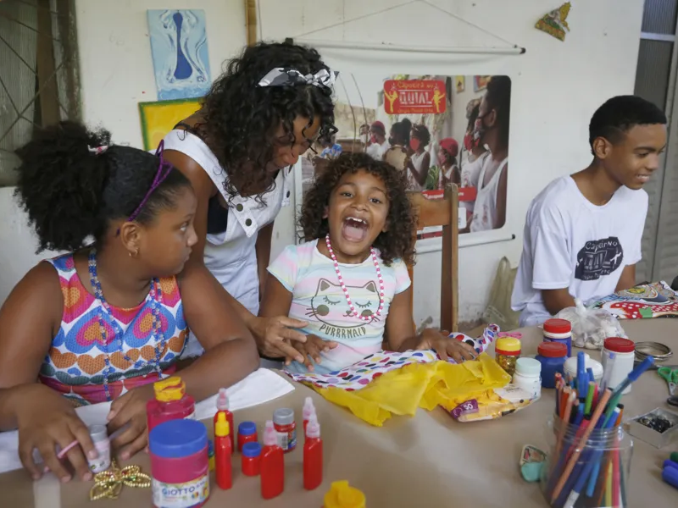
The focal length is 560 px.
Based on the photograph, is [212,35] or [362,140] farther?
[362,140]

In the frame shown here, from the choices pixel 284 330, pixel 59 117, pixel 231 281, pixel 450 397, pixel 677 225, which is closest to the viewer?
pixel 450 397

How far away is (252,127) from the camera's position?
4.83ft

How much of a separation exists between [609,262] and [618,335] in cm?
73

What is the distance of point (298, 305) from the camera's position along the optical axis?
181cm

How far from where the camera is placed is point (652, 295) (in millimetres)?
1852

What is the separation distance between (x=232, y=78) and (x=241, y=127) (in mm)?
165

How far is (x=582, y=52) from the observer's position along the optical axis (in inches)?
147

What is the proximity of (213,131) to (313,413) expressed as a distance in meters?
0.93

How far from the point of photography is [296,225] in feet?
9.75

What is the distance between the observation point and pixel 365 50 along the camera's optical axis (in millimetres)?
2982

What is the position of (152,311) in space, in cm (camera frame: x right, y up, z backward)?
(-44, -13, -131)

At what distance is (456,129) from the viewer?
3372 millimetres

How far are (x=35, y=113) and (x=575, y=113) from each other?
3257mm

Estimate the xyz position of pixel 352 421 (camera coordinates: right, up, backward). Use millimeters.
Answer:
(25, -325, -1082)

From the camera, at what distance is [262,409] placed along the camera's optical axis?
3.65ft

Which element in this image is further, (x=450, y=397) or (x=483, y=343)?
(x=483, y=343)

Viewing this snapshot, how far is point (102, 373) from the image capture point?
1.25m

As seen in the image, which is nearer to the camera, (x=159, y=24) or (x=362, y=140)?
(x=159, y=24)

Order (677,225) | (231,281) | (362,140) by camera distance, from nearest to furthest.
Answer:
(231,281) → (362,140) → (677,225)

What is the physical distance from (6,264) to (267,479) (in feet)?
6.65

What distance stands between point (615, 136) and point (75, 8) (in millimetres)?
2218

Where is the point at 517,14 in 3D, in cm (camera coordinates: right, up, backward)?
(110, 147, -344)
